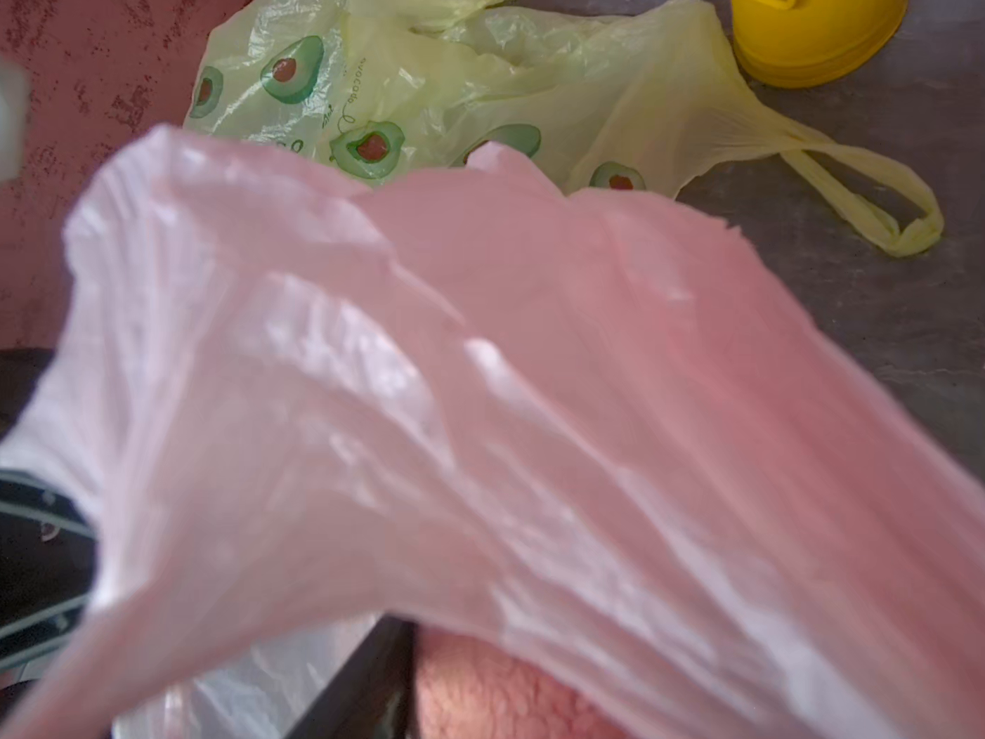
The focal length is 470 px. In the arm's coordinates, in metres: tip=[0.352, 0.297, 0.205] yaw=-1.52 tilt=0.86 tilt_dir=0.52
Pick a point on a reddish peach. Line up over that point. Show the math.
Reddish peach: pixel (520, 723)
Going straight down, the gripper lands at: (548, 632)
Gap right in the picture ≈ 0.006 m, after correcting for the viewing angle (in raw pixels, the point is left of the landing spot)
Gap up in the picture ≈ -0.007 m
Picture right, in the arm's axes = (cos(yaw), sin(yaw)) = (cos(-1.52), sin(-1.52)) = (0.051, -0.999)
Picture up, in the arm's axes = (-sin(yaw), cos(yaw)) = (0.999, 0.051)
Move = gap right * picture right + gap up * picture up = 0.006 * (0.051, -0.999) + (-0.007) * (0.999, 0.051) = (-0.007, -0.006) m
Goal = tip + move = (0.352, 0.297) + (-0.007, -0.006) = (0.345, 0.291) m
Distance to move = sqrt((-0.007)^2 + (-0.006)^2) = 0.009 m
Already lined up (within 0.02 m)? 0.009 < 0.02, so yes
